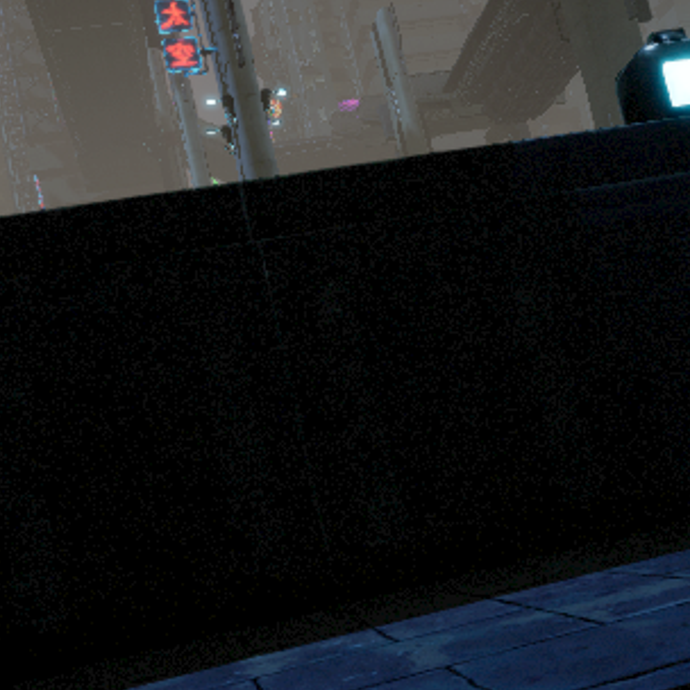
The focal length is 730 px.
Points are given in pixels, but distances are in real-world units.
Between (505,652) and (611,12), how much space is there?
22.8m

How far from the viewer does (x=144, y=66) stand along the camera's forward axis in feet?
156

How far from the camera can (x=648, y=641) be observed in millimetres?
1487

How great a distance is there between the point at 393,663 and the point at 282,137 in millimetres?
70447

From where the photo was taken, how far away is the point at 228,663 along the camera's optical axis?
220 cm

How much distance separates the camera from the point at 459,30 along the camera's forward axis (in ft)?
219

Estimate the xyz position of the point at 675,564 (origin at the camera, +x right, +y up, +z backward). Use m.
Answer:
(1.07, -0.73, -2.35)

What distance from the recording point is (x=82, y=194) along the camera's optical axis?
2307 inches

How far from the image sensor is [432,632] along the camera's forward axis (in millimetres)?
2046

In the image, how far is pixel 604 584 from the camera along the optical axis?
7.37 ft

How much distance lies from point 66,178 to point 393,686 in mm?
64383

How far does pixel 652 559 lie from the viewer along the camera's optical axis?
8.34ft

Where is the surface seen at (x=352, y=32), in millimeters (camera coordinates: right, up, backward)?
(348, 26183, -67211)

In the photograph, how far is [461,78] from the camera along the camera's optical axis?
34490mm

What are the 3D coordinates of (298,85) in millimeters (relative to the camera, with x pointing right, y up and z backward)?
(-4177, 21033, -64093)
